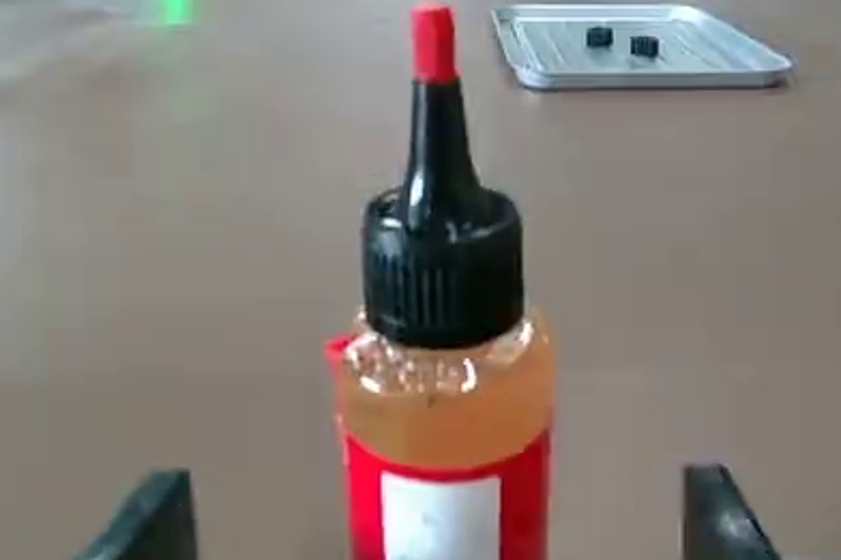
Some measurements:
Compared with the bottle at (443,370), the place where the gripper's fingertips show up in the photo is lower.
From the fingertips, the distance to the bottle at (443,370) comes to 2 in.
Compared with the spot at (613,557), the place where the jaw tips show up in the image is higher.
